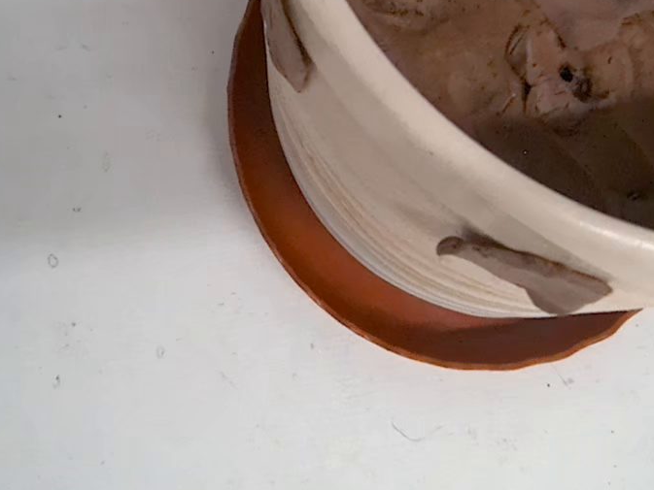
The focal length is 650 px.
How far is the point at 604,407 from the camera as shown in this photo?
29.7 cm

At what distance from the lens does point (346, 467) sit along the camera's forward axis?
28.4 cm

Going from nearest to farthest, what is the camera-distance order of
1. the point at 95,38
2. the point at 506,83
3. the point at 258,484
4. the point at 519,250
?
the point at 519,250
the point at 506,83
the point at 258,484
the point at 95,38

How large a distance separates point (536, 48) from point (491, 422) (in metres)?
0.160

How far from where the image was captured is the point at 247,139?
283mm

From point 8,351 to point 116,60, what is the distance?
0.130m

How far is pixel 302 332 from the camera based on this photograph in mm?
291

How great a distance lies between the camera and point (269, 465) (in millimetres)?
281

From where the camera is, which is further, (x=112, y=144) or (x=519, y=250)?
(x=112, y=144)

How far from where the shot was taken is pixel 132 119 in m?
0.298

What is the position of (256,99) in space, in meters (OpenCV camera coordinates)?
(-0.032, -0.062, 0.291)

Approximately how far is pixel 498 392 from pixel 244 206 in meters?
0.137

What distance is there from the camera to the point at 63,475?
0.898 ft

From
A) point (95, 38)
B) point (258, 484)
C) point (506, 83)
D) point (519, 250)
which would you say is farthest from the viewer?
point (95, 38)

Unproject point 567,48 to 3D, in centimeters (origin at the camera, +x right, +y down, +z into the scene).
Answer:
(7.4, -5.8, 20.0)

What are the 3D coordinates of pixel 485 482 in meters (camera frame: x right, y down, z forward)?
(0.067, 0.094, 0.288)

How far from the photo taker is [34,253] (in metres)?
0.285

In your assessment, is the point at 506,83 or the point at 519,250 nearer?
the point at 519,250

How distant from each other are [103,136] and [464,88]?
0.579ft

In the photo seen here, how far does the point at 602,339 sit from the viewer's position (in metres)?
0.276

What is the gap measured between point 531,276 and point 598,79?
3.35 inches
